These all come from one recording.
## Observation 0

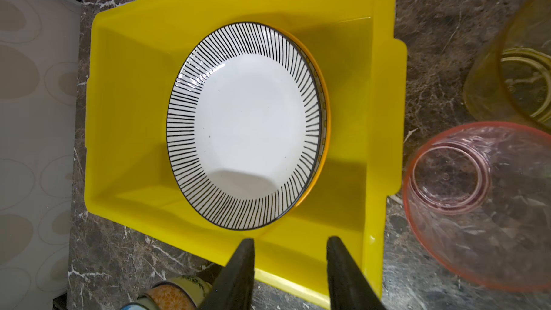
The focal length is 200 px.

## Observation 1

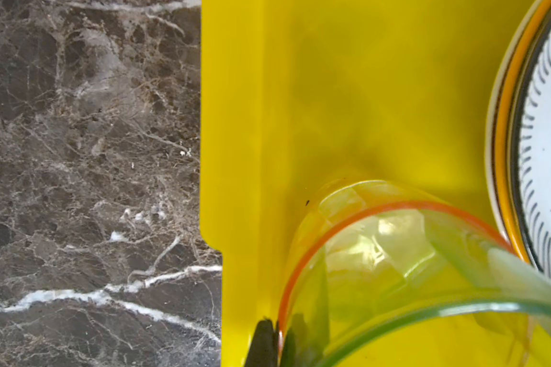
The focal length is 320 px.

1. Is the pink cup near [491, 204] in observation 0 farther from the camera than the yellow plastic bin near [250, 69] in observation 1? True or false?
true
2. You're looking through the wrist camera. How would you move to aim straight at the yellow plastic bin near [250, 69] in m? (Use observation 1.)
left by 0.01 metres, up by 0.07 metres
